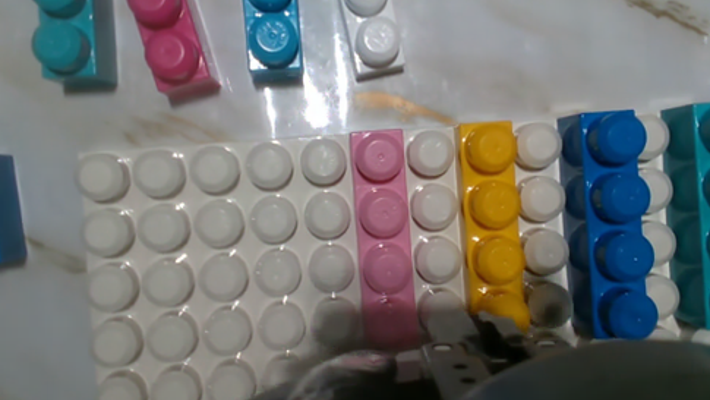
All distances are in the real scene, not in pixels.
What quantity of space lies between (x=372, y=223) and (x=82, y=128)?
19.1 centimetres

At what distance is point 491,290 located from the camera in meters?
0.392

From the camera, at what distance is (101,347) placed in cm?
38.1

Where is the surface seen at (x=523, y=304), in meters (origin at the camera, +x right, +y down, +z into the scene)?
(0.100, 0.062, 0.397)

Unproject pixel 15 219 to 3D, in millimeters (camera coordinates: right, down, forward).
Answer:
(-205, 11, 402)

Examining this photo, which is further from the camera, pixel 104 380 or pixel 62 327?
pixel 62 327

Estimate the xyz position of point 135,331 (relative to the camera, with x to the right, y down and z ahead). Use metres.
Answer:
(-0.126, 0.076, 0.385)

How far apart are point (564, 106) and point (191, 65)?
0.235 meters

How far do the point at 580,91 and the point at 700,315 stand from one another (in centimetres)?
15.3

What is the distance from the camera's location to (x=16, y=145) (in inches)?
16.18

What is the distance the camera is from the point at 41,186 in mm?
412

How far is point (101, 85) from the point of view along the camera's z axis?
0.410 m

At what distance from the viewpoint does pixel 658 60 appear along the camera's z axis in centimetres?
43.1

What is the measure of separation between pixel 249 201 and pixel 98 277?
0.094 m

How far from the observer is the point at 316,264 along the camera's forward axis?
39.3 centimetres

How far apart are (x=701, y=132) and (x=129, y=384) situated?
1.163 feet

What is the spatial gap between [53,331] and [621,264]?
0.338 m

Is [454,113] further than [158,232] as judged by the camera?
Yes

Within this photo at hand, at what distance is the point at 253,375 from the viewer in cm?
39.6

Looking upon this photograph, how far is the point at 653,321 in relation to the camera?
0.359m

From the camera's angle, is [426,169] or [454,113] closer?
[426,169]
